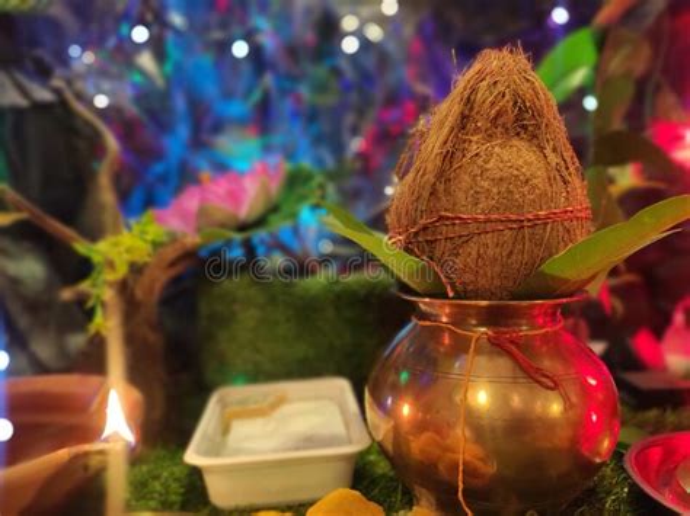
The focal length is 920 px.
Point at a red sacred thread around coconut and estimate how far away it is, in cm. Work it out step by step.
Location: (485, 218)
Edges: (392, 244), (590, 208)
Apparent span = sqrt((590 - 392)^2 + (244 - 208)^2) = 201 px
True span ≈ 11.2 cm
Distance from the camera = focal length * true span / apparent span = 920 * 11.2 / 201 = 51.3 cm
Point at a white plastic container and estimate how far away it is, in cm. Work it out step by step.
Location: (277, 465)
Edges: (187, 462), (366, 429)
Apparent span = sqrt((366 - 187)^2 + (462 - 429)^2) = 182 px
True span ≈ 11.5 cm
Distance from the camera = focal length * true span / apparent span = 920 * 11.5 / 182 = 58.1 cm
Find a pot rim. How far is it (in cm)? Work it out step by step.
Location: (491, 303)
Edges: (393, 291), (590, 297)
Apparent span = sqrt((590 - 393)^2 + (297 - 291)^2) = 197 px
True span ≈ 11.2 cm
Distance from the camera = focal length * true span / apparent span = 920 * 11.2 / 197 = 52.3 cm
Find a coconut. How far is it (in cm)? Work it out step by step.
Location: (489, 182)
Edges: (469, 298), (510, 48)
Apparent span = sqrt((510 - 469)^2 + (298 - 48)^2) = 253 px
True span ≈ 14.1 cm
Distance from the camera = focal length * true span / apparent span = 920 * 14.1 / 253 = 51.3 cm
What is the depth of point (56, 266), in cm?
78.4
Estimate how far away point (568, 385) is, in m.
0.506
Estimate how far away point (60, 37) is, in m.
0.788
